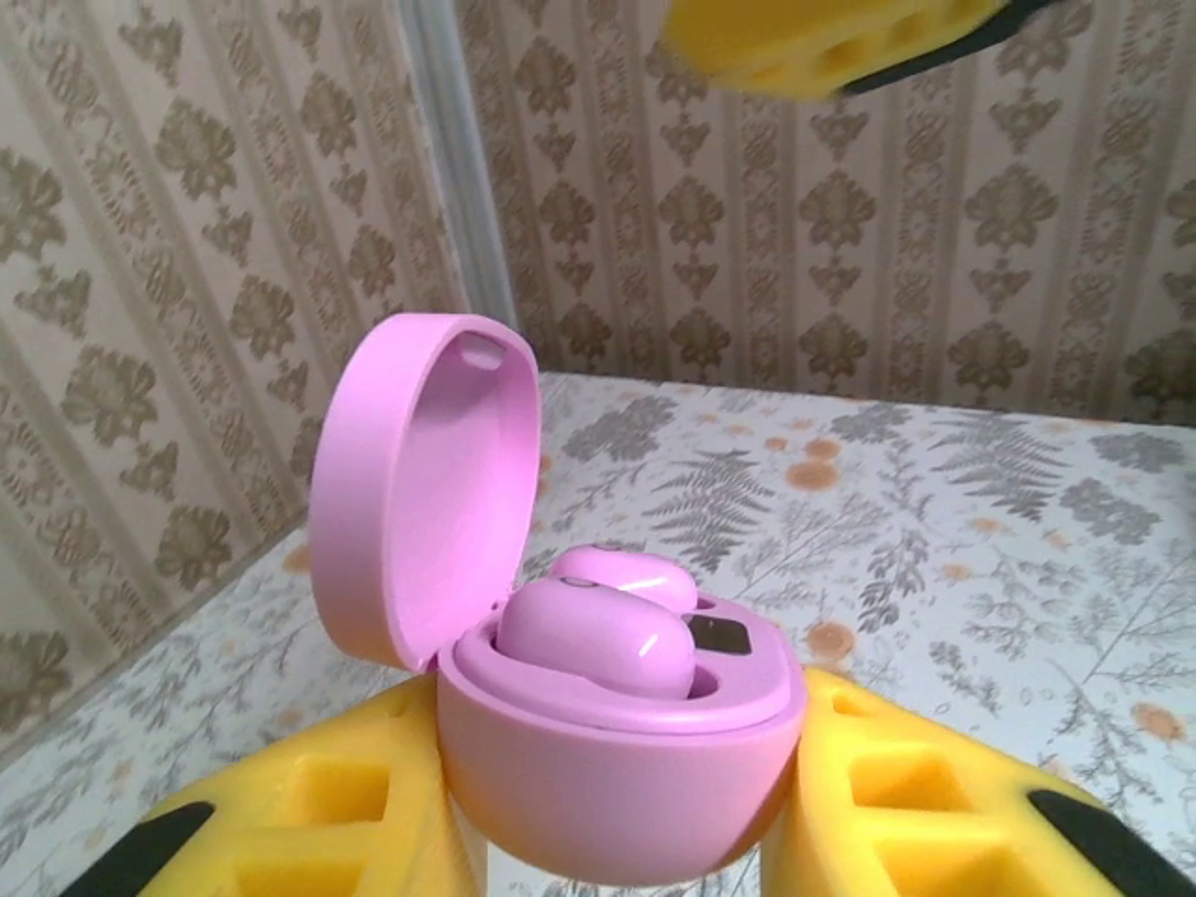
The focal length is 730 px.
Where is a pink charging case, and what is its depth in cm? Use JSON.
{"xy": [600, 785], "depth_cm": 6.1}
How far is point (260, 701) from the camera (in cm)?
45.9
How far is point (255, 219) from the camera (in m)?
0.596
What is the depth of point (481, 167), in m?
0.787
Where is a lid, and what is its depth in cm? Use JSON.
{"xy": [425, 475], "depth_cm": 9.2}
